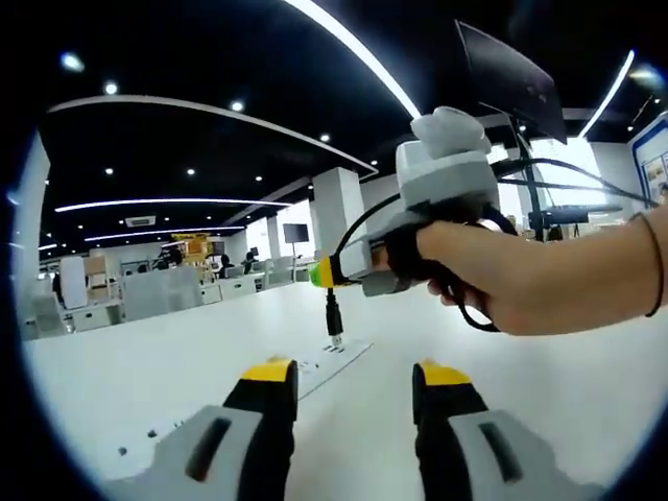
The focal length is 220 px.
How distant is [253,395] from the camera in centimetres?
7.5

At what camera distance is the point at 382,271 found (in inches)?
6.43

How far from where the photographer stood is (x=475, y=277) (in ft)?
0.342

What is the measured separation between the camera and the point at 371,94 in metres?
2.359

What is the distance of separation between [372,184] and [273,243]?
9.913 ft

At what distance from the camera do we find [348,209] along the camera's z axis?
4140 mm

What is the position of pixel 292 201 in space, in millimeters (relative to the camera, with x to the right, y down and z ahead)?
(-1594, -1511, 5828)

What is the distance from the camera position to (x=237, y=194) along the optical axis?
15.692 ft

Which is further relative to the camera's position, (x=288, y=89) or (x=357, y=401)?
(x=288, y=89)

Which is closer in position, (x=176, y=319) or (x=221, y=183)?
(x=176, y=319)

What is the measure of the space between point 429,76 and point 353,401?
10.424 ft

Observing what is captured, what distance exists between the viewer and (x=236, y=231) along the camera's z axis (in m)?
5.765

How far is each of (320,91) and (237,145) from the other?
167.2 cm

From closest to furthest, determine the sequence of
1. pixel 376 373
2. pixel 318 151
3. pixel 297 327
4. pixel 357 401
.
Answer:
pixel 357 401 → pixel 376 373 → pixel 297 327 → pixel 318 151

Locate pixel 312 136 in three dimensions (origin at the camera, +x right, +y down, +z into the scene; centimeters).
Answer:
(-62.1, -198.0, 320.1)

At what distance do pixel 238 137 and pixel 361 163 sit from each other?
249.6 centimetres

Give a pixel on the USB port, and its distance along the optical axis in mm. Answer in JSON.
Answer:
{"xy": [334, 349], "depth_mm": 230}

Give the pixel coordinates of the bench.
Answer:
(157, 366)

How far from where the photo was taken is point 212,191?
419.8 centimetres

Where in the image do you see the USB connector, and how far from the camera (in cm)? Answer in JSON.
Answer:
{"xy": [333, 323], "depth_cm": 20.8}
